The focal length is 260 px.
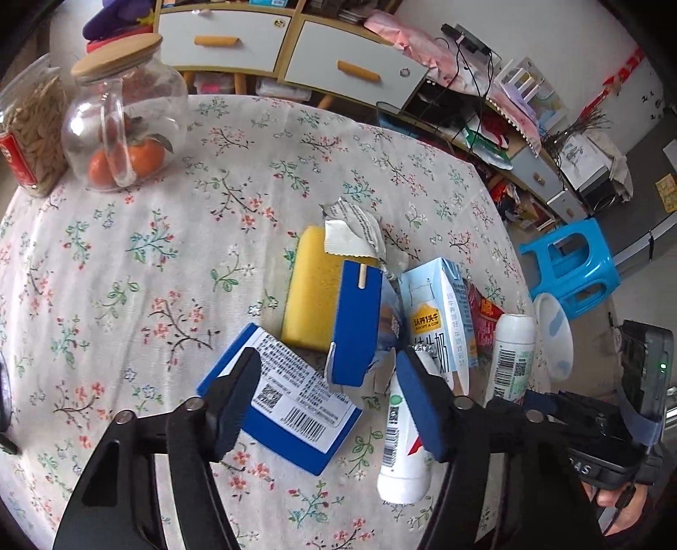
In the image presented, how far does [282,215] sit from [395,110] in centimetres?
70.9

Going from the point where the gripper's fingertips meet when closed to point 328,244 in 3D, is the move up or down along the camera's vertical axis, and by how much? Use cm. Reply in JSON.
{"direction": "up", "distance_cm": 6.3}

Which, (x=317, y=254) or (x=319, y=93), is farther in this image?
(x=319, y=93)

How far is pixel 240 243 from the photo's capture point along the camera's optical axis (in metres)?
0.199

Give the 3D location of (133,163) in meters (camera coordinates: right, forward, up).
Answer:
(-0.177, 0.163, 0.108)

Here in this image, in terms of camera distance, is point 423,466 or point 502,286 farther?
point 502,286

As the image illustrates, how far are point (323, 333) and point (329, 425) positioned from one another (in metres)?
0.061

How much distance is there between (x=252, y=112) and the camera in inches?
10.51

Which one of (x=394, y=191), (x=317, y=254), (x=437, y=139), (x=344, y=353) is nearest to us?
(x=344, y=353)

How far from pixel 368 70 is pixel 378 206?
1.912 feet

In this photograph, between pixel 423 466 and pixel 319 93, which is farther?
pixel 319 93

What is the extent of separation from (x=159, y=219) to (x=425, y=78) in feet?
2.616

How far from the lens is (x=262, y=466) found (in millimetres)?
141

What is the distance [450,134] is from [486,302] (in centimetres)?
81.5

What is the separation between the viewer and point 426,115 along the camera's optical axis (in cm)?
69.0

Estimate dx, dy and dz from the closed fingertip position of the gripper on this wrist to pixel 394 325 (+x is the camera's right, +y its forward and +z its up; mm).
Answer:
(41, 35, 8)

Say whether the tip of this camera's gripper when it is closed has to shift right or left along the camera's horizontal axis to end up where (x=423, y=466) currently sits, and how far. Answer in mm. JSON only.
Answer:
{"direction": "right", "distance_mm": 60}

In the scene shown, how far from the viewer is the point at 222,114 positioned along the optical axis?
0.250 m

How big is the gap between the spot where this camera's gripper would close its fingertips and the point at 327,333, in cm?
3.7

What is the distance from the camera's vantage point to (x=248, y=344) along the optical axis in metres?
0.148

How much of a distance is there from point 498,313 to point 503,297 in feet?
0.317

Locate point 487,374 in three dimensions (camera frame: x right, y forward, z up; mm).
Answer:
(180, 246, -103)

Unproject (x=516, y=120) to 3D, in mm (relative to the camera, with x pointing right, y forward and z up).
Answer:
(718, 656, 634)

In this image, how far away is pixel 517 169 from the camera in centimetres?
86.5

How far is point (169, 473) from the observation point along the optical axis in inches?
4.47

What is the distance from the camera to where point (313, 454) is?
134 mm

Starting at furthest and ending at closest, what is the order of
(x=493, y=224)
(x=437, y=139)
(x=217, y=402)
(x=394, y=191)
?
(x=437, y=139) > (x=493, y=224) > (x=394, y=191) > (x=217, y=402)
